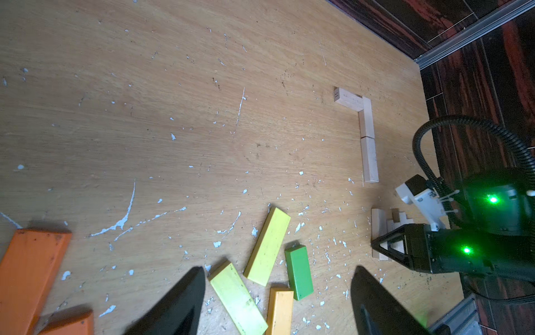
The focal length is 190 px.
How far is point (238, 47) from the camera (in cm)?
29.2
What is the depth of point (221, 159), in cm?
24.7
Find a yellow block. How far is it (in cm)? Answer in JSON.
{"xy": [267, 246], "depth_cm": 24.6}
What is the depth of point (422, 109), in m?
0.623
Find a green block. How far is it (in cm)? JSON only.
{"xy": [299, 270], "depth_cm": 26.2}
